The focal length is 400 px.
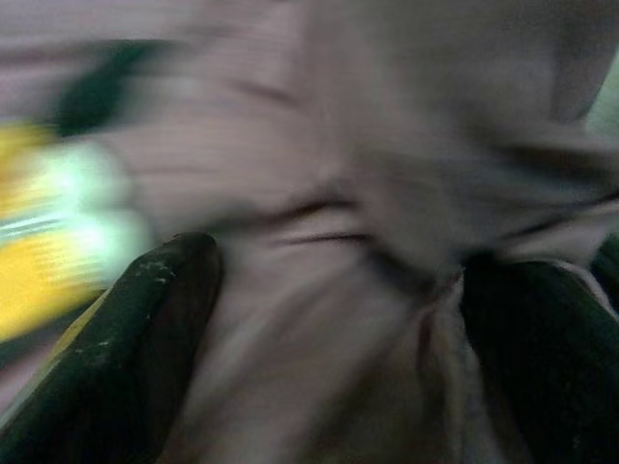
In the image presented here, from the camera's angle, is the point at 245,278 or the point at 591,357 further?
the point at 245,278

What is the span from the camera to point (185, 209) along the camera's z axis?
0.089 m

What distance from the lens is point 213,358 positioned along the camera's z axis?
0.083 metres

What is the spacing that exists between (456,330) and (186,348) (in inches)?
2.46

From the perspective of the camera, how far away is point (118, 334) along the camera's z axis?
5.9 cm

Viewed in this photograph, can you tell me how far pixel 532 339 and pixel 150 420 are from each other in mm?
68

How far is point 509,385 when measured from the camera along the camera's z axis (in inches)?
3.02

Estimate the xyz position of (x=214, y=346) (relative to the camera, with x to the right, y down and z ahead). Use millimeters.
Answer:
(-21, 25, 84)

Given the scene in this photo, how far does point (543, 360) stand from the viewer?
67 mm

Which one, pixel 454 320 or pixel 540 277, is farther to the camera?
pixel 454 320

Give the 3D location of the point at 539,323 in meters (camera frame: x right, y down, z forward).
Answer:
(0.041, 0.016, 0.069)

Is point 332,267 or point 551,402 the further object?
point 332,267

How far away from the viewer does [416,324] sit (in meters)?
0.097

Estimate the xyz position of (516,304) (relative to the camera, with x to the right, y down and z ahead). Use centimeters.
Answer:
(4.0, 1.4, 7.6)

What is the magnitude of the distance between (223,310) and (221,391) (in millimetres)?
19

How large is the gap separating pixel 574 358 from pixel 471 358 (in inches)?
1.26

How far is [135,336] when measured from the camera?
60mm

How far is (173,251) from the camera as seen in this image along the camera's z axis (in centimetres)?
8.4

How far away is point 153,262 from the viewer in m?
0.077
